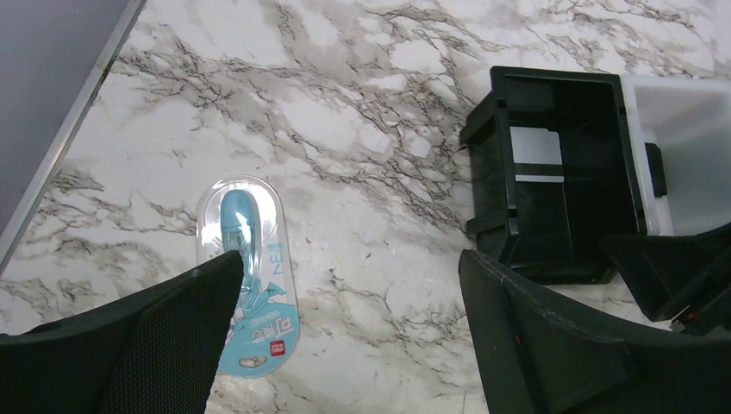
camera range to the point at (373, 212): 34.6 cm
range the point at (492, 235) to the point at (151, 172): 29.7 cm
lens-to-point at (151, 172) distance: 32.3 cm
3D distance between the point at (383, 259) and the point at (503, 94): 17.2 cm
sensor-to-point at (383, 259) distance: 33.9 cm
relative depth the point at (503, 94) wrt the point at (663, 313): 4.9 cm
the point at (531, 141) depth value: 37.1 cm
